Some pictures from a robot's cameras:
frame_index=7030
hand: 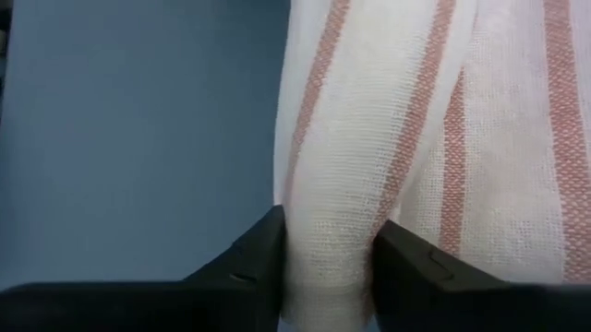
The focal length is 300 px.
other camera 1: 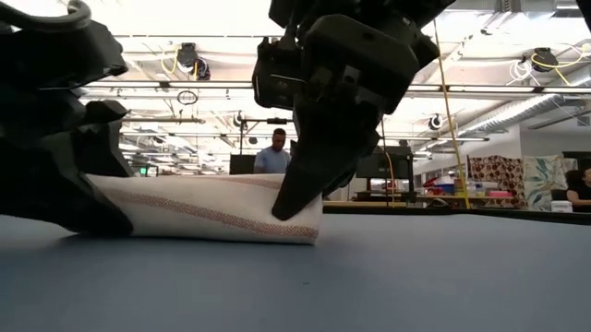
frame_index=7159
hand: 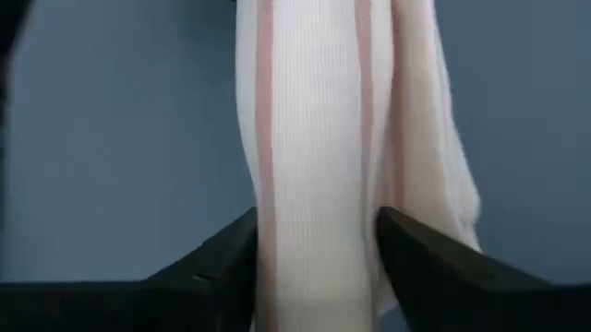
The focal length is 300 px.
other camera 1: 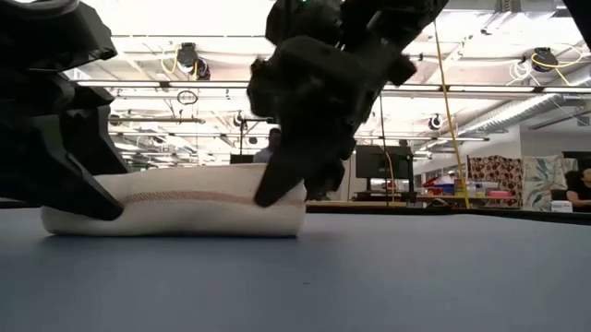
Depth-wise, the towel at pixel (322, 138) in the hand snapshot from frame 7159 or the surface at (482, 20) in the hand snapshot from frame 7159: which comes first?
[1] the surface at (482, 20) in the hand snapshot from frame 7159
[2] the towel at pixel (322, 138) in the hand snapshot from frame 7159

[2]

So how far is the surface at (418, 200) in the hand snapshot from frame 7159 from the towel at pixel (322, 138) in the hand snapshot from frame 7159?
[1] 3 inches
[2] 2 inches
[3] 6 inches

[2]

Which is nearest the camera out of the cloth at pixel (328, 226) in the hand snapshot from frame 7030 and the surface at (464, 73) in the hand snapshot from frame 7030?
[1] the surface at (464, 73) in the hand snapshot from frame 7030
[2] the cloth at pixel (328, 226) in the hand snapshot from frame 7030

[2]

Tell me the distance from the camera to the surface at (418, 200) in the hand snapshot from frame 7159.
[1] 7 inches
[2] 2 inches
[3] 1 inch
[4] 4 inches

[4]

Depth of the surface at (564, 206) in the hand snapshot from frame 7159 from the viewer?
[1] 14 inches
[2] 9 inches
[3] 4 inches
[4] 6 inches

[3]

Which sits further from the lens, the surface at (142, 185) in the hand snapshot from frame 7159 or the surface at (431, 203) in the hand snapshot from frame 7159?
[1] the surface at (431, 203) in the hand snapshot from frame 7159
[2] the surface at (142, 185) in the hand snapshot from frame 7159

[2]

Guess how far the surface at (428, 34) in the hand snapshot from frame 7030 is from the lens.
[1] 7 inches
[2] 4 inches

[2]

